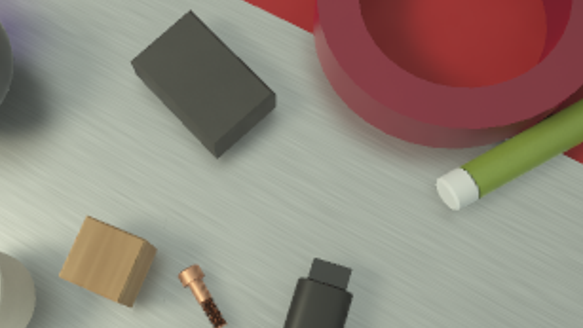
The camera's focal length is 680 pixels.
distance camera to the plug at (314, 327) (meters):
0.24
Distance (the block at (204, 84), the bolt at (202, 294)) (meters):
0.08
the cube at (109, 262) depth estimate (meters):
0.24
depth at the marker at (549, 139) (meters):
0.27
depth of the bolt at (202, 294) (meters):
0.25
